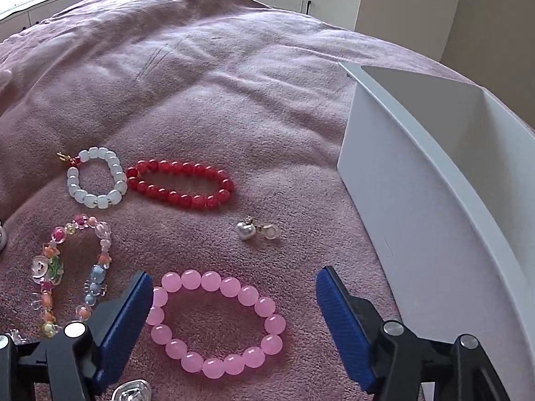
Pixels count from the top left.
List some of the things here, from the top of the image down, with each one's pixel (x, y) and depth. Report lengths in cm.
- red bead bracelet: [135, 181]; 20.7 cm
- white bead bracelet: [82, 196]; 19.1 cm
- silver earring: [246, 229]; 18.1 cm
- colorful bead bracelet: [47, 269]; 15.2 cm
- pink bead bracelet: [213, 368]; 12.8 cm

